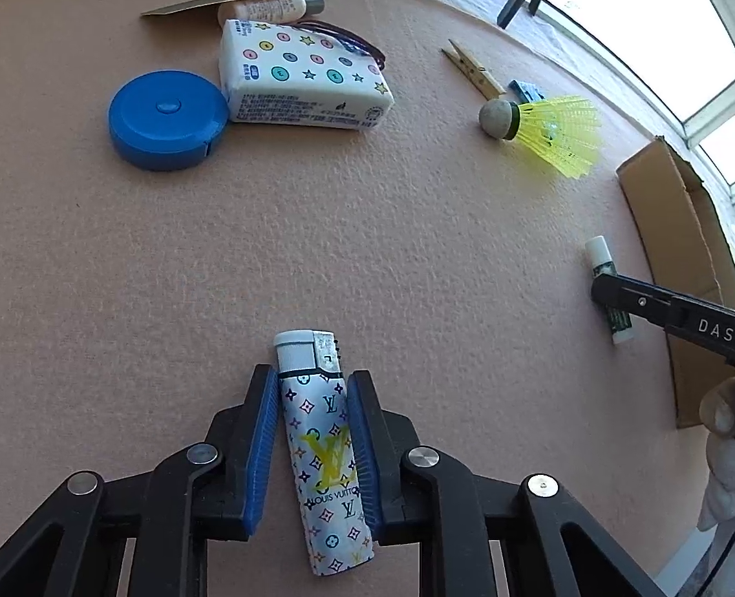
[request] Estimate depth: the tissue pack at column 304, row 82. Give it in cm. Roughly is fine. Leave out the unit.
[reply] 14
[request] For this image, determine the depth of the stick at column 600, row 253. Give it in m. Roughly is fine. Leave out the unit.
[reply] 0.23
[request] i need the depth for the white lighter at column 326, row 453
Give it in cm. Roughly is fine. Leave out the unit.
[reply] 11
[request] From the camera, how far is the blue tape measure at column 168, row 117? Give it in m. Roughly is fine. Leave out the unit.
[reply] 0.12
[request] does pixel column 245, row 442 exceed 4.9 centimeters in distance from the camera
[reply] yes
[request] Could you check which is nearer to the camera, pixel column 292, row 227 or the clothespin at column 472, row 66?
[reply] pixel column 292, row 227
